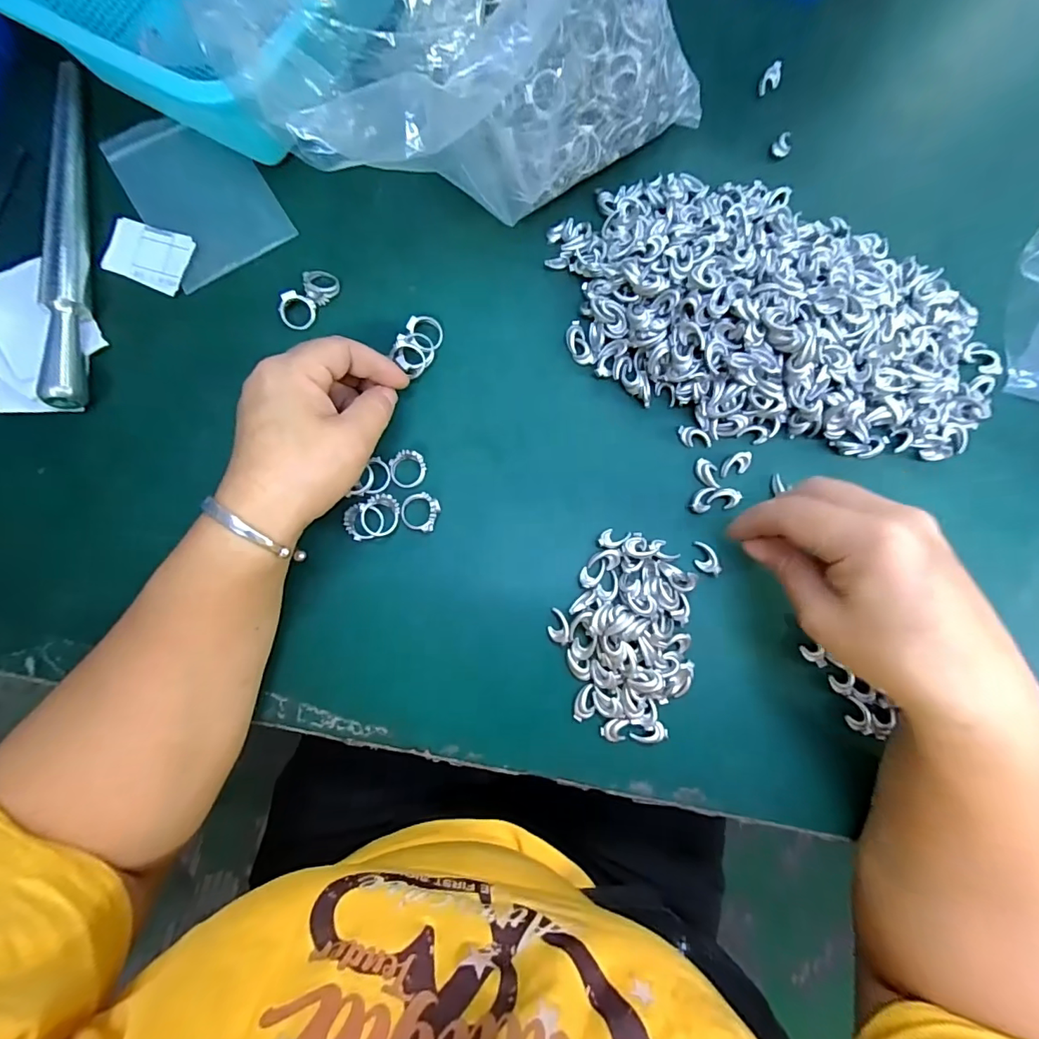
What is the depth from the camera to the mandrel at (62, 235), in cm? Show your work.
Edges: (71, 60), (62, 409)
Real size parallel to the image plane: about 21.6 cm
Size in pixels = sqrt((71 - 62)^2 + (409 - 60)^2) = 349 px
Focal length: about 490 px
Distance from the camera = focal length * real size / size in pixels = 490 * 21.6 / 349 = 30.3 cm
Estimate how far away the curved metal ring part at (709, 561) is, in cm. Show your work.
Edges: (707, 544), (707, 575)
Real size parallel to the image plane: about 1.8 cm
Size in pixels = 575 - 544 = 31 px
Distance from the camera = focal length * real size / size in pixels = 490 * 1.8 / 31 = 28.5 cm
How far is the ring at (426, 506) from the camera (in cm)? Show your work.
Edges: (423, 491), (423, 533)
Real size parallel to the image plane: about 2.5 cm
Size in pixels = 533 - 491 = 42 px
Distance from the camera = focal length * real size / size in pixels = 490 * 2.5 / 42 = 29.2 cm
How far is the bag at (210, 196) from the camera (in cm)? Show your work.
Edges: (151, 120), (238, 268)
Real size parallel to the image plane: about 11.2 cm
Size in pixels = sqrt((238 - 151)^2 + (268 - 120)^2) = 172 px
Distance from the camera = focal length * real size / size in pixels = 490 * 11.2 / 172 = 31.9 cm
